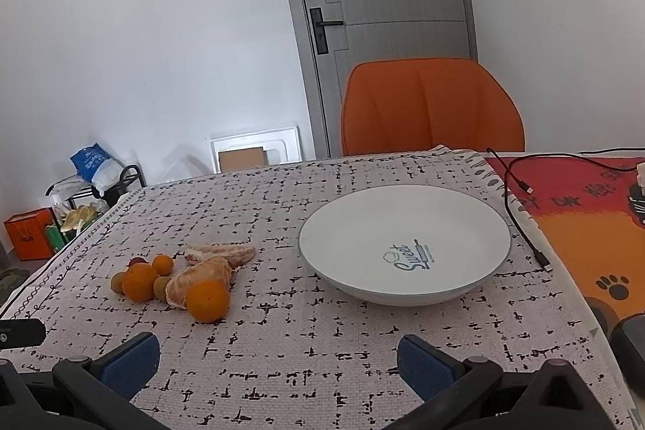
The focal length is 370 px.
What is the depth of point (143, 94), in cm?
180.6
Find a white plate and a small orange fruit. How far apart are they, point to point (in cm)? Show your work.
White plate: pixel (389, 245), depth ≈ 37.3 cm
Small orange fruit: pixel (209, 297), depth ≈ 31.8 cm
Difference across the image ≈ 18.0 cm
Depth difference = 37.3 − 31.8 = 5.5 cm
Distance = √(difference across the image² + depth difference²) = √(18.0² + 5.5²) = 18.8 cm
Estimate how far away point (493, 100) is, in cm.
74.8
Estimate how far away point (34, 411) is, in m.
0.057
